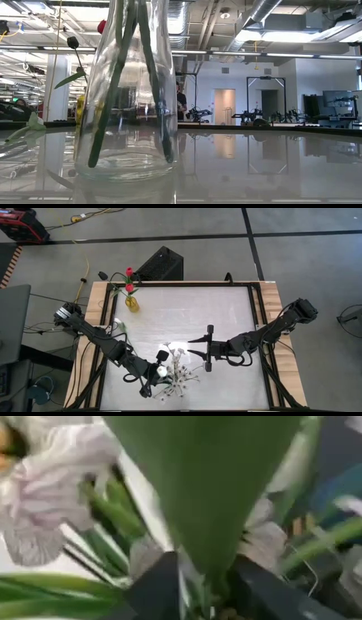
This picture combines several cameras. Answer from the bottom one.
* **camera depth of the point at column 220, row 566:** 9.9 cm
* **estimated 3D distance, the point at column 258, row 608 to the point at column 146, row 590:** 2.4 cm
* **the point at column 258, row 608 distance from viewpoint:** 7.4 cm
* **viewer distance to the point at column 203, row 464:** 8.4 cm
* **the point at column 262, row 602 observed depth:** 7.3 cm
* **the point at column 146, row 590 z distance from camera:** 7.9 cm
